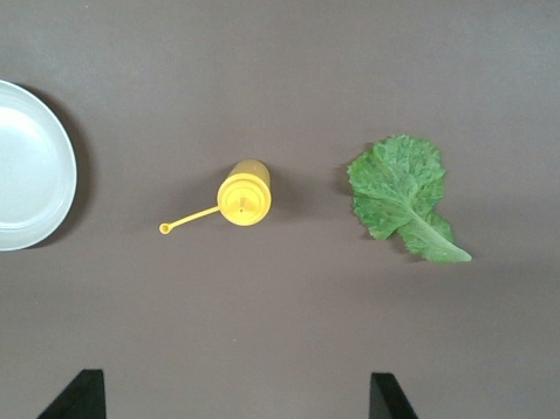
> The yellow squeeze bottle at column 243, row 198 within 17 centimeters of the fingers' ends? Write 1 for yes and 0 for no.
0
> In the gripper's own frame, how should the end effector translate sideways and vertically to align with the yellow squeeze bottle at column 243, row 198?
left 1.1 centimeters / up 5.0 centimeters
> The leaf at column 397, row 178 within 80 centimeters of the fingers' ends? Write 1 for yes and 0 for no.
1
